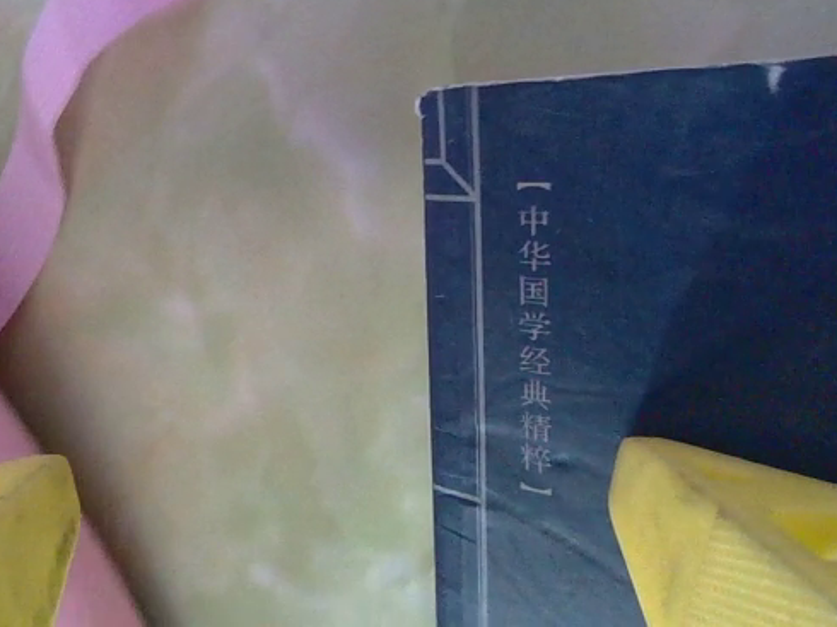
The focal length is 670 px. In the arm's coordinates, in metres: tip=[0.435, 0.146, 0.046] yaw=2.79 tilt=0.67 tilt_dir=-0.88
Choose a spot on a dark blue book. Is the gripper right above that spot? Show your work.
Dark blue book: at (667, 322)
Spot straight below the gripper: (430, 413)
Offset right in the picture ~ 0.037 m
Offset up in the picture ~ 0.021 m
Picture right, in the arm's axes = (cos(yaw), sin(yaw)) = (cos(2.79), sin(2.79)) = (-0.939, 0.344)
Picture up, in the arm's axes = (-sin(yaw), cos(yaw)) = (-0.344, -0.939)
Move = offset right * picture right + offset up * picture up = 0.037 * (-0.939, 0.344) + 0.021 * (-0.344, -0.939) = (-0.042, -0.007) m
Target = tip + move = (0.435, 0.146) + (-0.042, -0.007) = (0.393, 0.139) m
Length of the move = sqrt((-0.042)**2 + (-0.007)**2) = 0.043 m
Lined up (within 0.02 m)? 0.043 >= 0.02, so no
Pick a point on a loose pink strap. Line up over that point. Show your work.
Loose pink strap: at (41, 111)
Spot straight below the gripper: (430, 413)
Offset right in the picture ~ -0.101 m
Offset up in the picture ~ 0.057 m
Picture right, in the arm's axes = (cos(yaw), sin(yaw)) = (cos(2.79), sin(2.79)) = (-0.939, 0.344)
Picture up, in the arm's axes = (-sin(yaw), cos(yaw)) = (-0.344, -0.939)
Move = offset right * picture right + offset up * picture up = -0.101 * (-0.939, 0.344) + 0.057 * (-0.344, -0.939) = (0.075, -0.088) m
Target = tip + move = (0.435, 0.146) + (0.075, -0.088) = (0.510, 0.058) m
Length of the move = sqrt(0.075**2 + (-0.088)**2) = 0.116 m
Lined up before the move (within 0.02 m)? 0.116 >= 0.02, so no
